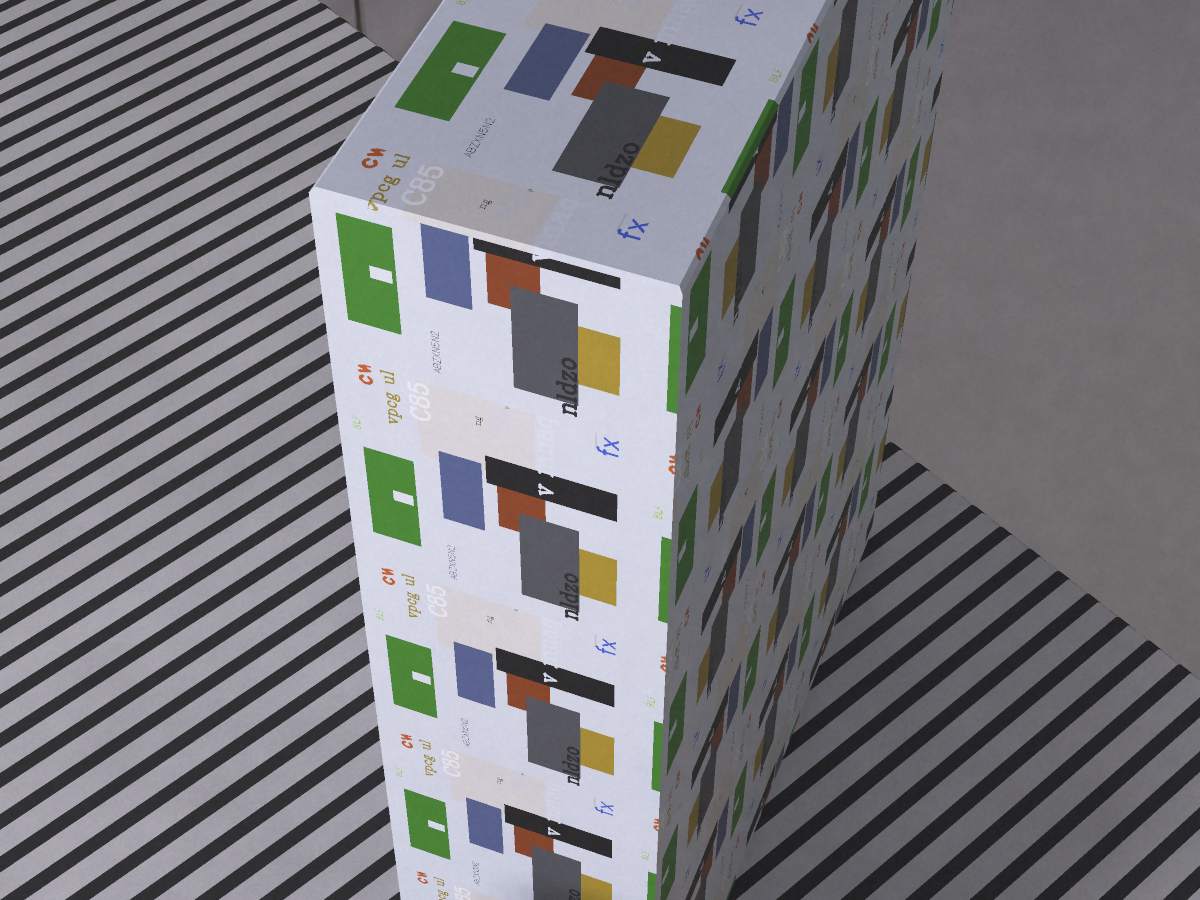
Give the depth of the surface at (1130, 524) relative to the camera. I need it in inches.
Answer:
59.5
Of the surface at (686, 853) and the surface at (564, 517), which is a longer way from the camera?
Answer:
surface at (686, 853)
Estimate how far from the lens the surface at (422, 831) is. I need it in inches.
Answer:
18.3
